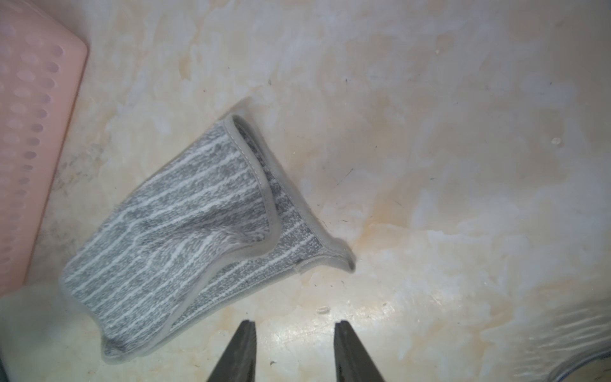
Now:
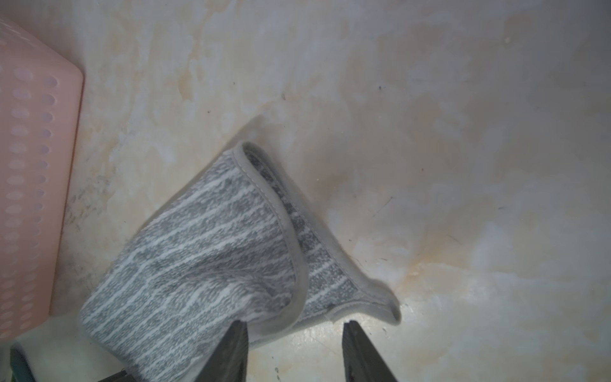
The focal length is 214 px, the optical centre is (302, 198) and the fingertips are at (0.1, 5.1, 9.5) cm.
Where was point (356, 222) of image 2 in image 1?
[324, 189]
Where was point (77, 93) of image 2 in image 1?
[80, 65]
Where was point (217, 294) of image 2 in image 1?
[201, 242]
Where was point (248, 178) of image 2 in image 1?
[235, 145]
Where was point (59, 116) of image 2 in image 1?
[61, 84]
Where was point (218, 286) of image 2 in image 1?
[202, 235]
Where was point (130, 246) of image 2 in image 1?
[121, 206]
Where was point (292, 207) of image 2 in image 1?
[272, 175]
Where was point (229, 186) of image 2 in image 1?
[218, 151]
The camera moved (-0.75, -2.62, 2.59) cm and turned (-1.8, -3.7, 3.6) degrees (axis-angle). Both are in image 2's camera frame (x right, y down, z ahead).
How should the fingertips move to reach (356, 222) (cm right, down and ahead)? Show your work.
In image 1: (324, 189)
Lens distortion: small
Without the rotation = (324, 189) rotated by (1.8, 3.7, -3.6) degrees = (337, 180)
Disparity in y = 180 − 222 = -42 px
Pixels from centre = 180 − 198 = -18 px
Depth = (focal length × move down − pixels from centre × move ahead) / disparity = (214 × (-2.62) − (-18) × 2.59) / (-42) = (-560.68 − (-46.62)) / (-42) = -514.06 / (-42) = 12.2 cm
Right of the camera = (x − centre x) × depth / focal length = (356 − 302) × 12.2 / 214 = 3.1 cm
Down from the camera = (y − centre y) × depth / focal length = (222 − 198) × 12.2 / 214 = 1.4 cm
Offset = (right, down, depth) − fingertips = (3.1, 1.4, 12.2) − (0.1, 5.1, 9.5) = (3.0, -3.7, 2.7) cm
Between the fingers? no
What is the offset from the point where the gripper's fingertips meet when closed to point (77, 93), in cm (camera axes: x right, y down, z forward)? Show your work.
In image 1: (80, 65)
Lens distortion: small
Without the rotation = (80, 65) rotated by (1.8, 3.7, -3.6) degrees = (96, 78)
Disparity in x = 96 − 77 = 19 px
Pixels from centre = 96 − 302 = -206 px
Depth = (focal length × move right − pixels from centre × move ahead) / disparity = (214 × (-0.75) − (-206) × 2.59) / 19 = (-160.5 − (-533.54)) / 19 = 373.04 / 19 = 19.6 cm
Right of the camera ≈ -20.6 cm
Down from the camera ≈ -9.1 cm
Offset = (right, down, depth) − fingertips = (-20.6, -9.1, 19.6) − (0.1, 5.1, 9.5) = (-20.7, -14.2, 10.1) cm
Between the fingers? no
